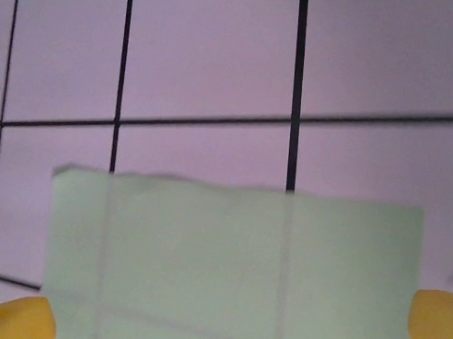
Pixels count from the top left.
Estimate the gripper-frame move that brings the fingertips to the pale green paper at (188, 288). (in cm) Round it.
Left: 2 cm, down: 5 cm and forward: 7 cm.
